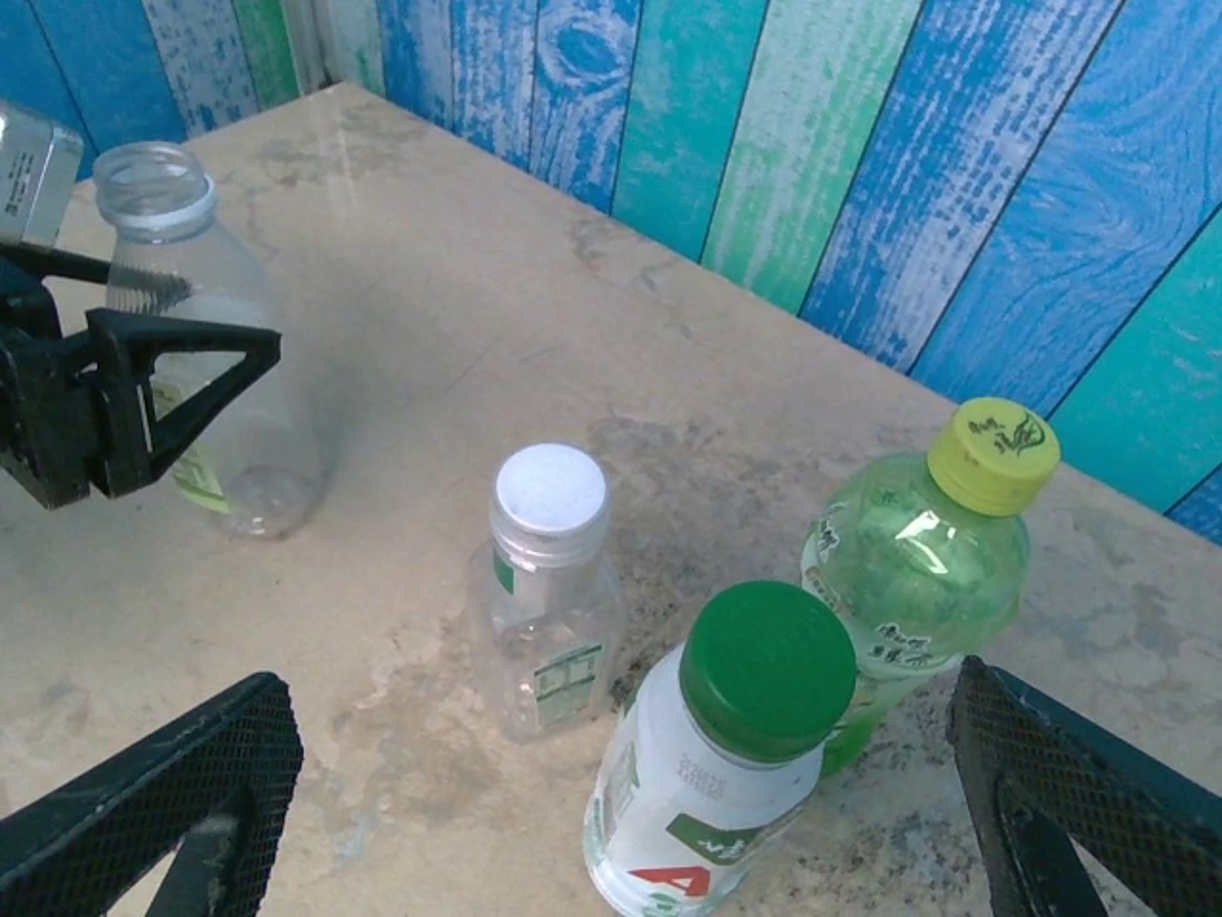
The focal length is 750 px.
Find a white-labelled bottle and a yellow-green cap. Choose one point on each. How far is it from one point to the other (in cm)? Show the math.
White-labelled bottle: pixel (716, 805), depth ≈ 19.2 cm
Yellow-green cap: pixel (993, 453), depth ≈ 19.8 cm
Gap in the image plane ≈ 11.7 cm
Depth gap = 19.8 - 19.2 = 0.6 cm
Straight-line distance = √(gap in the image plane² + depth gap²) = √(11.7² + 0.6²) = 11.7 cm
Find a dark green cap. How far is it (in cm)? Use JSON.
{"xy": [768, 669], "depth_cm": 17.2}
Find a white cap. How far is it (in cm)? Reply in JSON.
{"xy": [550, 488], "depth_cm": 24.7}
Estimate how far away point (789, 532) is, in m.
0.44
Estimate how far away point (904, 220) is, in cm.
49.9
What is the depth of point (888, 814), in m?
0.35
